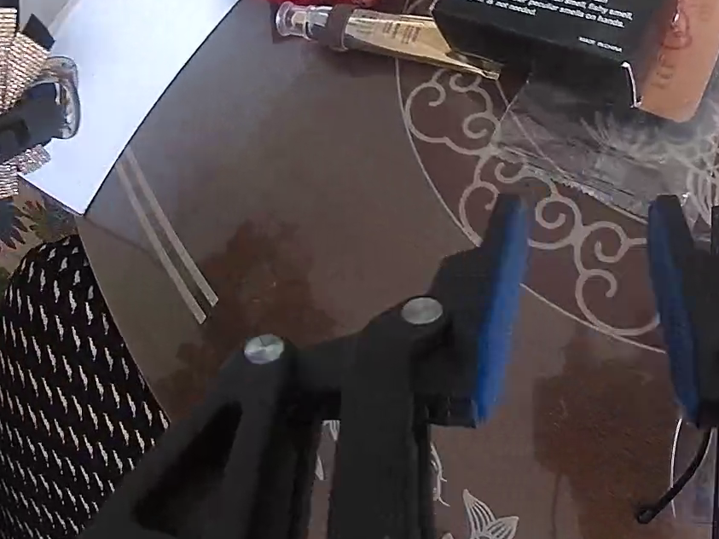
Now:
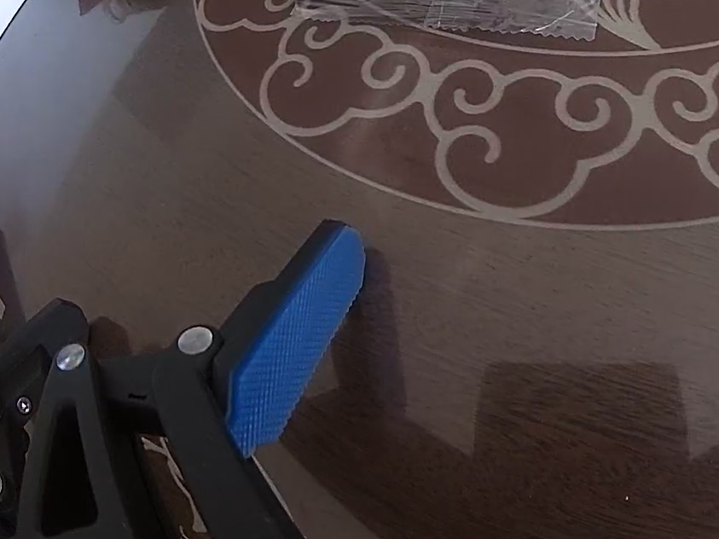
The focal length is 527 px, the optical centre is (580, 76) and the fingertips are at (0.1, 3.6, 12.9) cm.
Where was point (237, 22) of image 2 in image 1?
[440, 138]
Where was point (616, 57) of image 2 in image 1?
[703, 241]
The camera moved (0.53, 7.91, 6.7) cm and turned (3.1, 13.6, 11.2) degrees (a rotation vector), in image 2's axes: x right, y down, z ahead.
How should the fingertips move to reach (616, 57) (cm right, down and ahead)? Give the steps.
In image 1: (703, 241)
Lens distortion: small
Without the rotation = (703, 241) rotated by (-3.1, -13.6, -11.2) degrees = (609, 252)
Parallax in y = 252 - 57 = 195 px
Pixels from centre = 252 - 76 = 176 px
Depth = (focal length · move down - pixels from centre · move ahead) / parallax = (527 · 7.91 - 176 · 6.7) / 195 = (4168.57 - 1179.2) / 195 = 2989.37 / 195 = 15.3 cm
Right of the camera = (x - centre x) · depth / focal length = (616 - 580) · 15.3 / 527 = 1.0 cm
Down from the camera = (y - centre y) · depth / focal length = (57 - 76) · 15.3 / 527 = -0.6 cm
Offset = (right, down, depth) - fingertips = (1.0, -0.6, 15.3) - (0.1, 3.6, 12.9) = (0.9, -4.2, 2.4) cm
Between the fingers? no
